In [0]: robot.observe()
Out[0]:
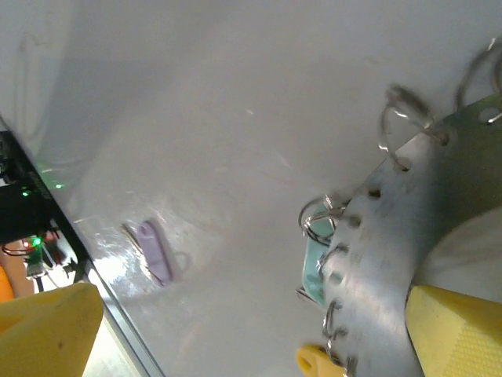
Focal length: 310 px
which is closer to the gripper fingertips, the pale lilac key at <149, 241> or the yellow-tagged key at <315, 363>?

The yellow-tagged key.

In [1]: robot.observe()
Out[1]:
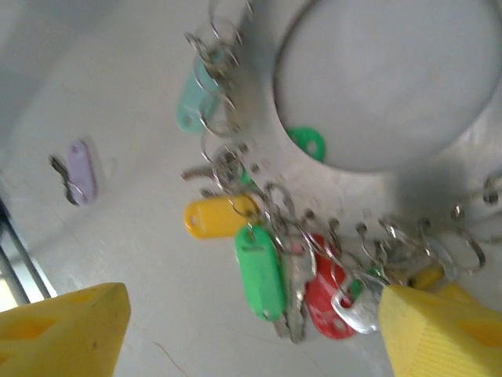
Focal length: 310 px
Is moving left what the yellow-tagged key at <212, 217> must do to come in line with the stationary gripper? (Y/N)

N.

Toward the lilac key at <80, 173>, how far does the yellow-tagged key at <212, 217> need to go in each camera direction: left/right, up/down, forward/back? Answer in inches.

Left by 4.1 inches, up by 1.1 inches, forward by 2.3 inches.

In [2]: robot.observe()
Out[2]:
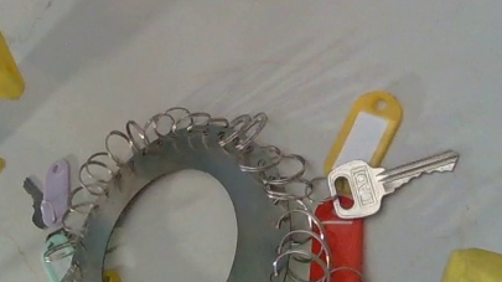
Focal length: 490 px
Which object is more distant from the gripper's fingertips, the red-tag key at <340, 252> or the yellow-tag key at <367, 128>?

The yellow-tag key.

